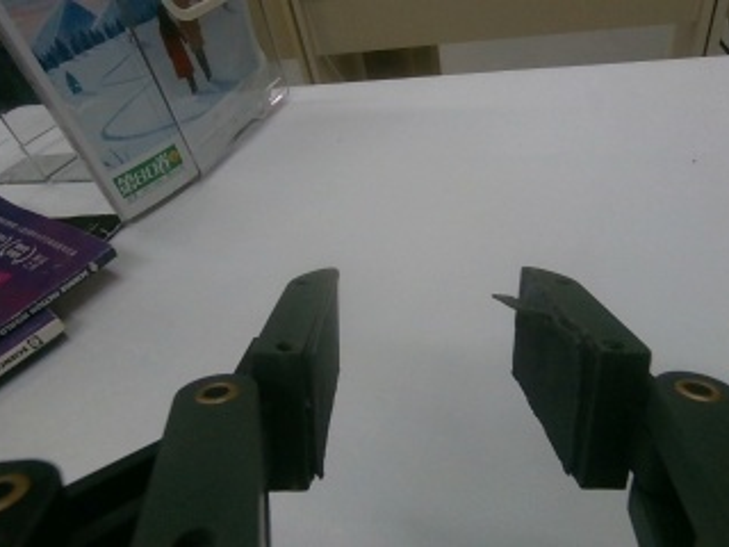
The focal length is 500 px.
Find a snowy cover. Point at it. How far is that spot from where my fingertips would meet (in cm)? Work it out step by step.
Where the fingertips would meet: at (423, 303), depth ≈ 11.2 cm
Snowy cover: at (67, 39), depth ≈ 26.6 cm
Forward = object depth - fingertip depth = 26.6 - 11.2 = 15.4 cm
Right of the fingertips ≈ -18.1 cm
Down from the fingertips ≈ -13.3 cm
Distance = sqrt(forward^2 + right^2 + down^2) = sqrt(15.4^2 + (-18.1)^2 + (-13.3)^2) = 27.2 cm
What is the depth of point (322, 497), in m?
0.16
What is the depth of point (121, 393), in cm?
20.9
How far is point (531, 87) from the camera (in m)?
0.36
